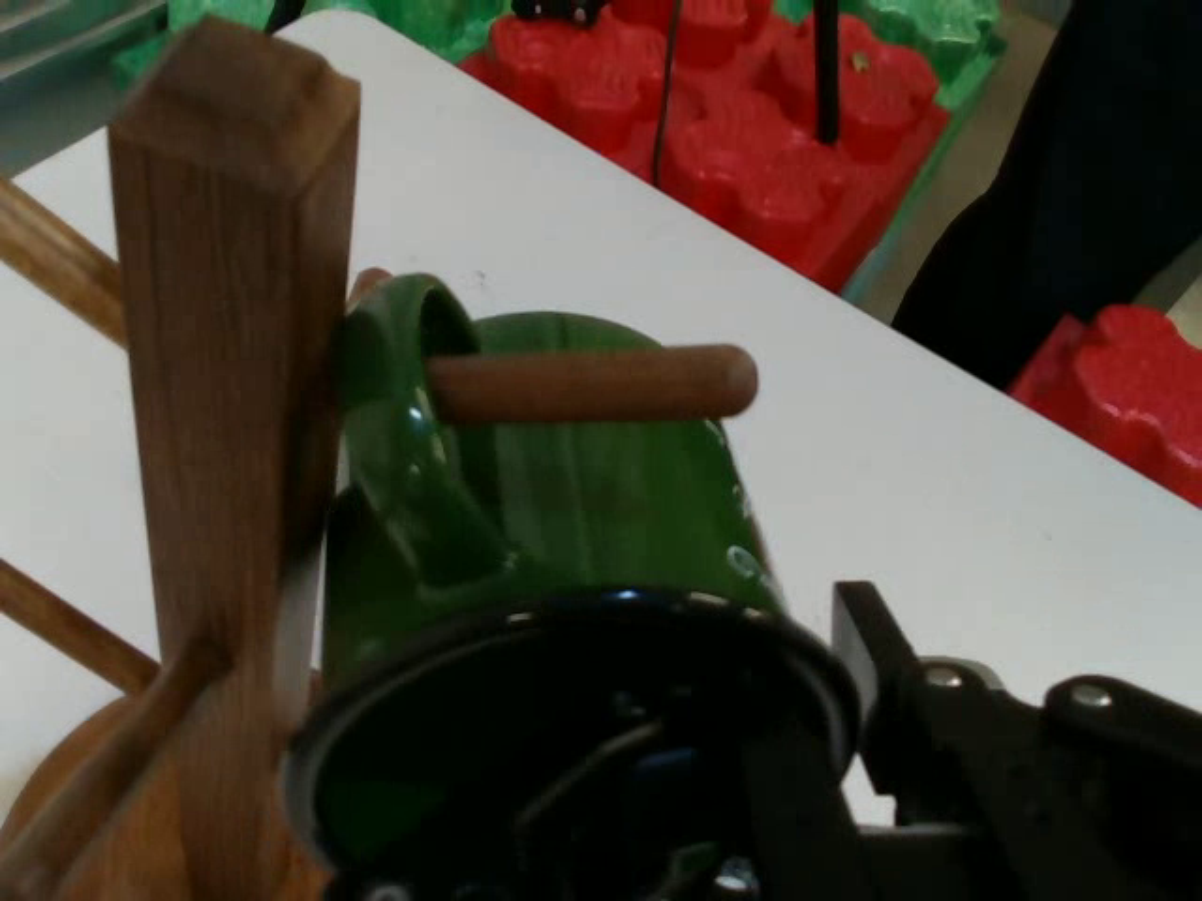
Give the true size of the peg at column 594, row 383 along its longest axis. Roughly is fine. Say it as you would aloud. Four centimetres
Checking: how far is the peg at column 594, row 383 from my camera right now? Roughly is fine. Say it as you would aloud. Fourteen centimetres
